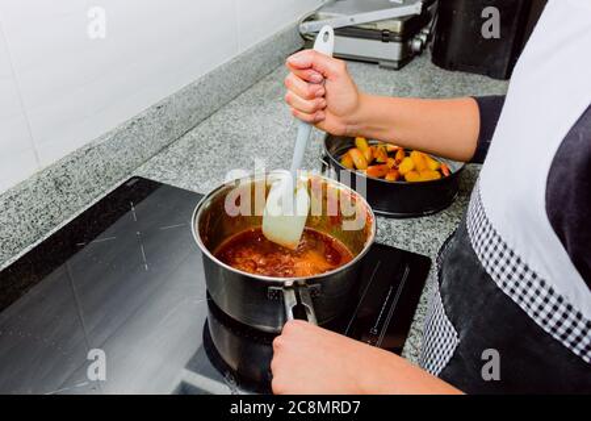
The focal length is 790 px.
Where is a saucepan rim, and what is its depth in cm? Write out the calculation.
Location: (277, 278)
Edges: (191, 228), (374, 240)
Apparent span = sqrt((374 - 191)^2 + (240 - 228)^2) = 183 px
Physical span: about 18.4 cm
Depth = focal length * physical span / apparent span = 790 * 18.4 / 183 = 79.4 cm
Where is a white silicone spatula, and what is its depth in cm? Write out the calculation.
Location: (289, 187)
Edges: (279, 242), (328, 26)
Apparent span = sqrt((328 - 279)^2 + (242 - 26)^2) = 221 px
Physical span: about 25.4 cm
Depth = focal length * physical span / apparent span = 790 * 25.4 / 221 = 90.8 cm
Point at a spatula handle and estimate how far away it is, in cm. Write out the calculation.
Location: (304, 126)
Edges: (293, 184), (328, 26)
Apparent span = sqrt((328 - 293)^2 + (184 - 26)^2) = 162 px
Physical span: about 17.8 cm
Depth = focal length * physical span / apparent span = 790 * 17.8 / 162 = 86.8 cm
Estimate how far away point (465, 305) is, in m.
0.771
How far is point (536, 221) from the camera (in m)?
0.682
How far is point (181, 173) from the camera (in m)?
1.120
